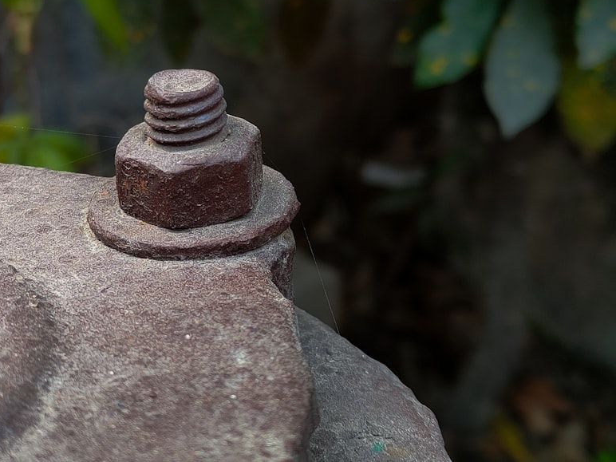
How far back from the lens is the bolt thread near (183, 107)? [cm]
It's about 25.4 cm away.
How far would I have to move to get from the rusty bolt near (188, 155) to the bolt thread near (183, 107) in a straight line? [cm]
It's about 1.0 cm.
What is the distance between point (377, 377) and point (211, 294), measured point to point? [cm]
Roughly 4.1 cm in a straight line.
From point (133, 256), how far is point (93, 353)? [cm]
Somewhere around 3.0 cm.
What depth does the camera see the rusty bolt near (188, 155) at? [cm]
Depth: 25.6 cm.
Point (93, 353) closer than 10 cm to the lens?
no
